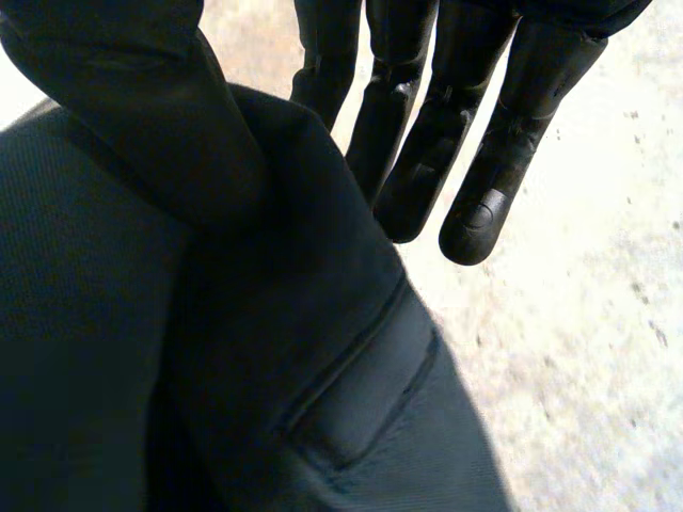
### Camera distance of the spot at (569, 266)?
Options: 41.3 centimetres | 69.0 centimetres
69.0 centimetres

### Depth estimate for the spot at (523, 329), please.
Options: 67.4 centimetres | 32.9 centimetres
67.4 centimetres

### Q: distance between the spot at (560, 424) and the spot at (566, 117)?
Options: 52.3 centimetres | 33.6 centimetres | 81.3 centimetres
52.3 centimetres

